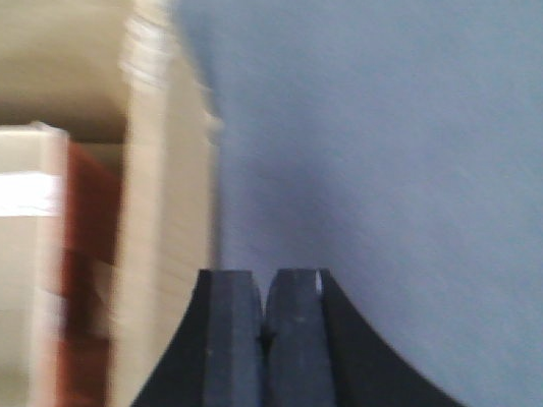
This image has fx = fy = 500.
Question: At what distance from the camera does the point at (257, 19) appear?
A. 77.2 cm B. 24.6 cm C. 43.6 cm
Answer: C

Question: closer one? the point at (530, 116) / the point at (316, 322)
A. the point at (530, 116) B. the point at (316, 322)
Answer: B

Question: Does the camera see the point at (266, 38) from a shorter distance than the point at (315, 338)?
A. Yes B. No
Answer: B

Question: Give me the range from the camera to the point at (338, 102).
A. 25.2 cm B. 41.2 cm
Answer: B

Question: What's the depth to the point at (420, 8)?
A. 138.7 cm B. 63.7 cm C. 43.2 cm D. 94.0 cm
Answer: C

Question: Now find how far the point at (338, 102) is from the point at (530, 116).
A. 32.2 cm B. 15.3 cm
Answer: B

